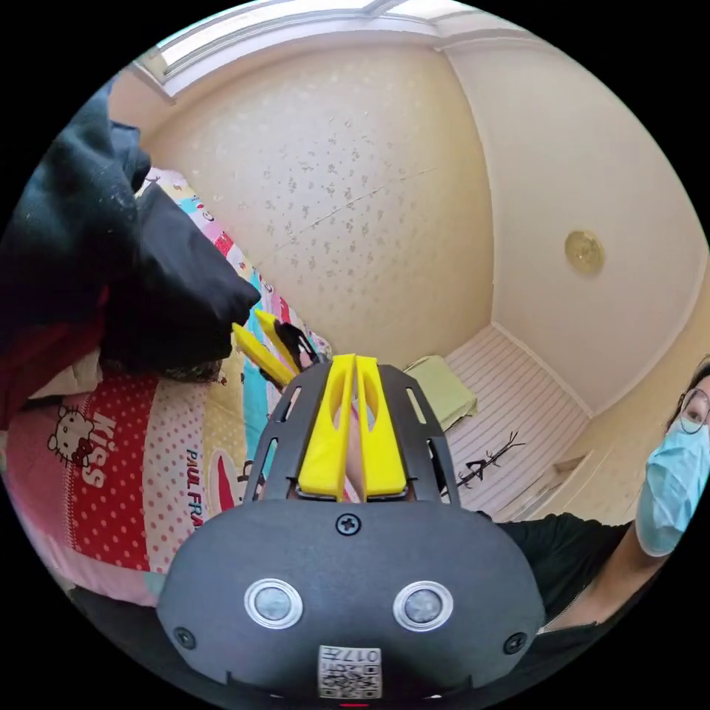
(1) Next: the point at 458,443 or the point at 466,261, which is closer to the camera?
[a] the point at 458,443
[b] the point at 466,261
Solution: b
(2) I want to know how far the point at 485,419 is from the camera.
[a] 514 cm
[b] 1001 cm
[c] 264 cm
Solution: c
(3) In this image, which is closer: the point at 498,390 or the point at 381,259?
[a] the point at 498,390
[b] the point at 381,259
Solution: b
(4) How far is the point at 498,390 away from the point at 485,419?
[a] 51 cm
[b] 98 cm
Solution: a
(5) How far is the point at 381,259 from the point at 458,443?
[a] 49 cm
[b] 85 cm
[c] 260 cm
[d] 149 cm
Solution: c
